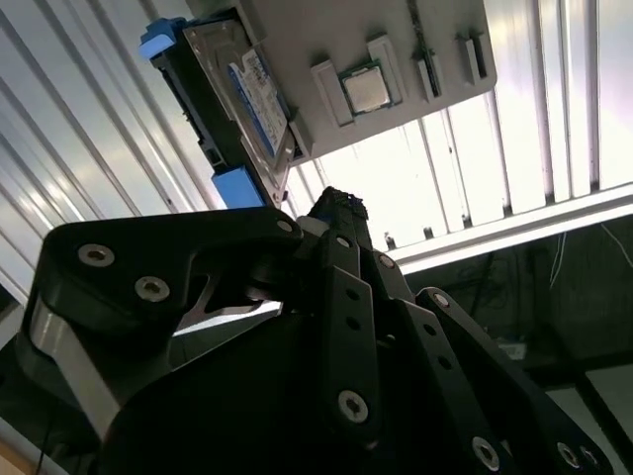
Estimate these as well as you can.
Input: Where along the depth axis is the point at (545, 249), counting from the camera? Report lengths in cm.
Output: Approx. 138.0 cm.
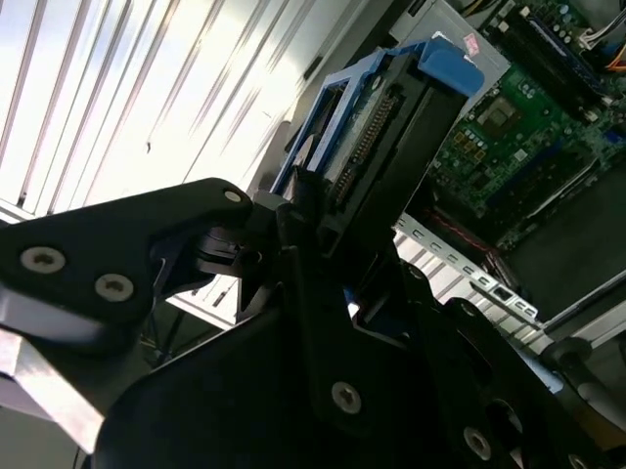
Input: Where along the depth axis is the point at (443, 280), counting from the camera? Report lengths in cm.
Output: Approx. 59.9 cm.
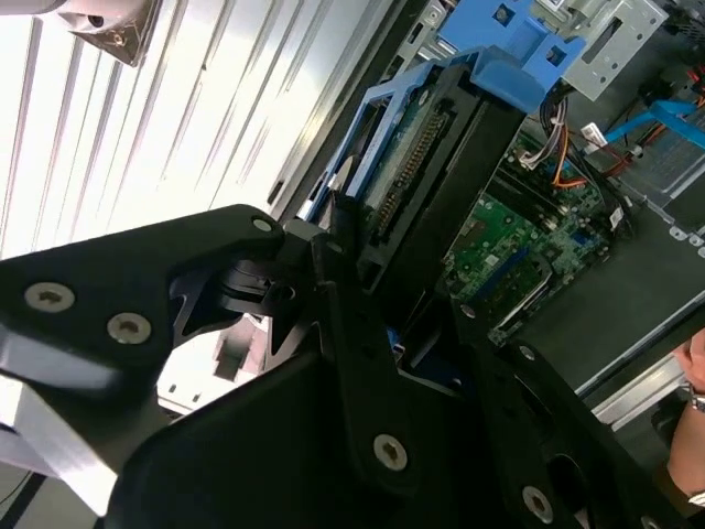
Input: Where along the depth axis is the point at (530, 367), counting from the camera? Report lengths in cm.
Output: Approx. 11.1 cm.
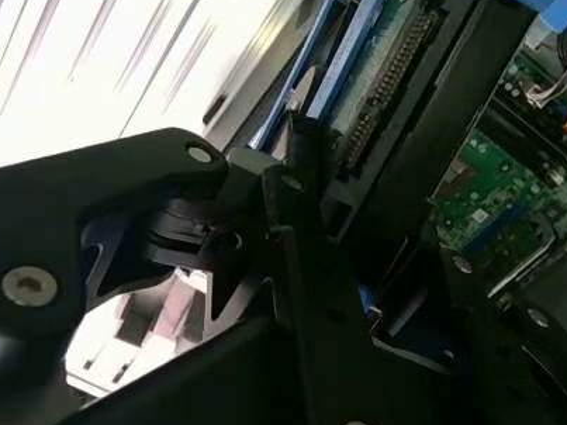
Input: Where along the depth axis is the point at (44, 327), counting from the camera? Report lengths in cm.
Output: Approx. 6.6 cm.
